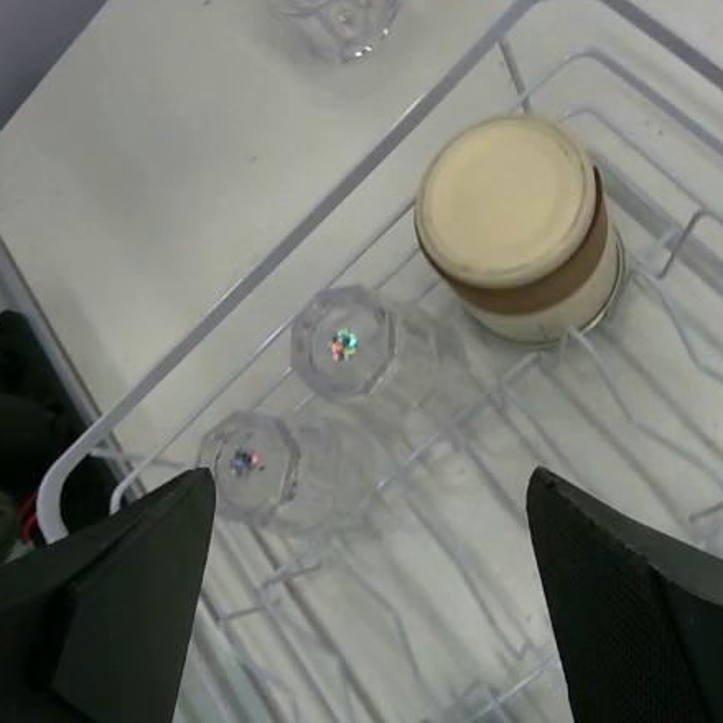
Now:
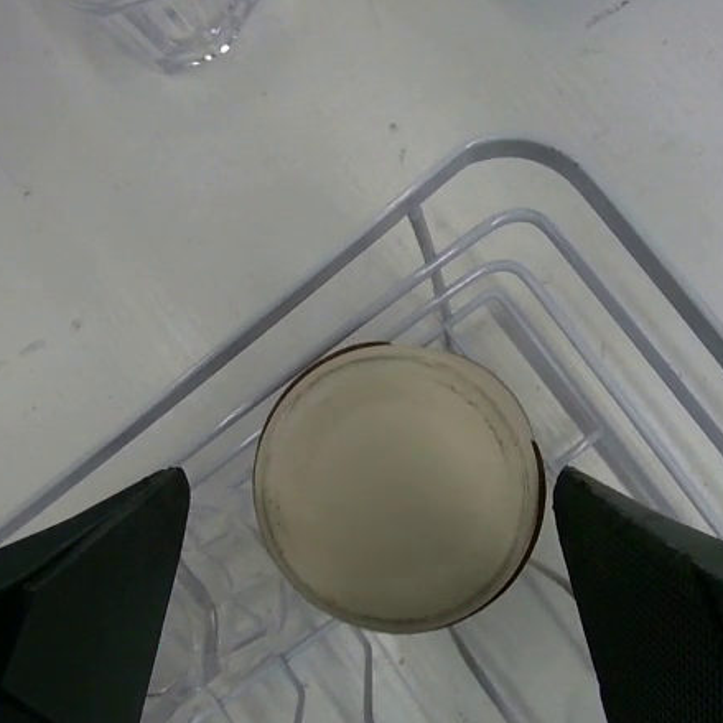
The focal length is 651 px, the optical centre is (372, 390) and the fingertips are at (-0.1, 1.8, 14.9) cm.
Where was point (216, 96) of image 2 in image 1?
[376, 70]
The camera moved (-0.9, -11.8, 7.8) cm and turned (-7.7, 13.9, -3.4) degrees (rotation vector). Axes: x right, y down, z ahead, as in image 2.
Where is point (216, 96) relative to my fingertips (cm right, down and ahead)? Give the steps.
In image 1: (376, 70)
Lens distortion: small
With the camera's turn undone = (376, 70) rotated by (7.7, -13.9, 3.4) degrees = (233, -62)
Shift in y = -62 - 96 = -158 px
Pixels from centre = -62 - 390 = -452 px
Depth = (focal length * move down - pixels from centre * move ahead) / shift = (651 * (-11.8) - (-452) * 7.8) / (-158) = (-7681.8 - (-3525.6)) / (-158) = -4156.2 / (-158) = 26.3 cm
Right of the camera ~ -6.4 cm
Down from the camera ~ -12.0 cm
From the fingertips = (right, down, depth) - fingertips = (-6.4, -12.0, 26.3) - (-0.1, 1.8, 14.9) = (-6.3, -13.8, 11.4) cm
Between the fingers? no
